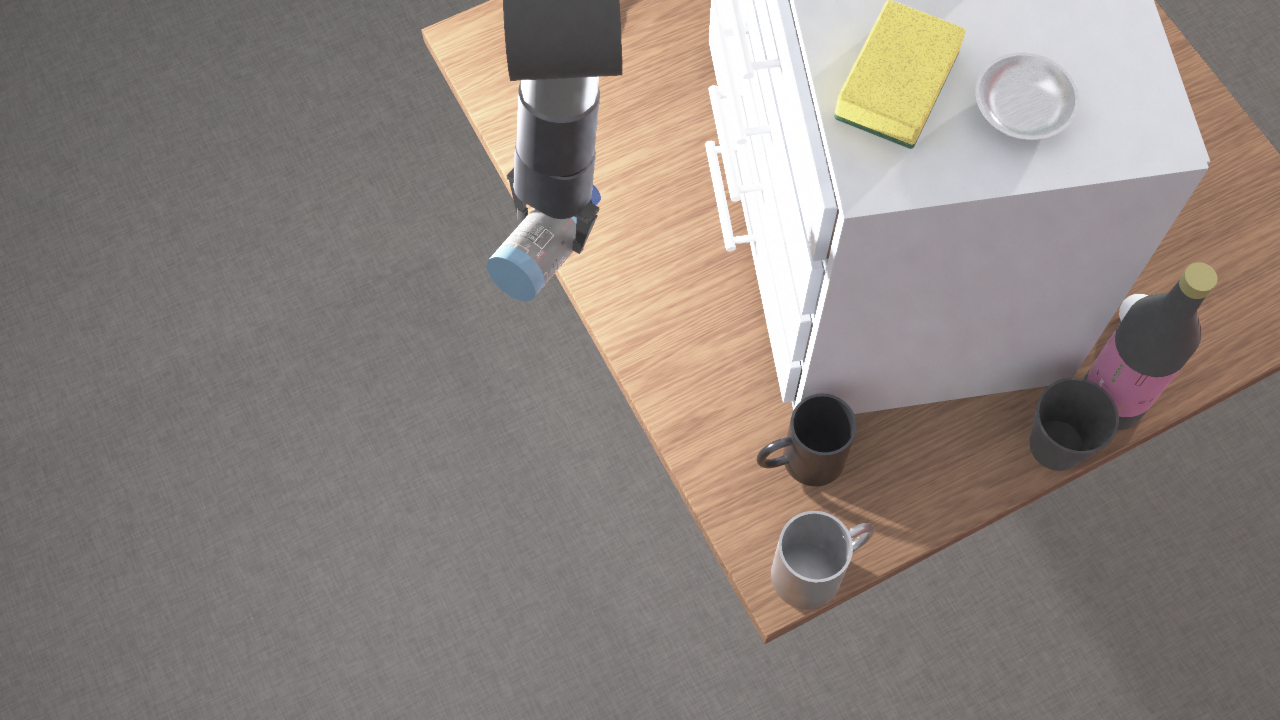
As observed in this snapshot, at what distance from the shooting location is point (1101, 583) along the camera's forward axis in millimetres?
2524

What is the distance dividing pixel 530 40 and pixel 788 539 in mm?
675

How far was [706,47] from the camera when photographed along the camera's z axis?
189.5 cm

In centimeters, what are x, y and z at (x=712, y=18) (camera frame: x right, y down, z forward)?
(8.6, -40.6, 181.7)

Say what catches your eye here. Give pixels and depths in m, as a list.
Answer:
- cup (1072,423): 1.682 m
- mug (814,558): 1.628 m

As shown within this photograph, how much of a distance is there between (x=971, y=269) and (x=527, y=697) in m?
1.319

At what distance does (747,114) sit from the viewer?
1.647m

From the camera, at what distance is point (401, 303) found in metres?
2.738

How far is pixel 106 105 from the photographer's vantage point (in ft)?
9.547

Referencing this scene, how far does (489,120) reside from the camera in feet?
6.085

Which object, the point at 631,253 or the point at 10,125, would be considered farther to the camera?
the point at 10,125

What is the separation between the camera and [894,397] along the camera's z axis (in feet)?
5.479

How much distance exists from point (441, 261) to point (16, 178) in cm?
82.0

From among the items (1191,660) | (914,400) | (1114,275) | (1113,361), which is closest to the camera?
(1114,275)

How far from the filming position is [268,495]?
2.594 meters

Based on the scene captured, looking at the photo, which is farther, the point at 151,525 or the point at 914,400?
the point at 151,525

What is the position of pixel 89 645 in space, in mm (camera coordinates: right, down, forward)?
(-897, 465, 2493)

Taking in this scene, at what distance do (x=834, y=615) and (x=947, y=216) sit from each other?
52.26 inches
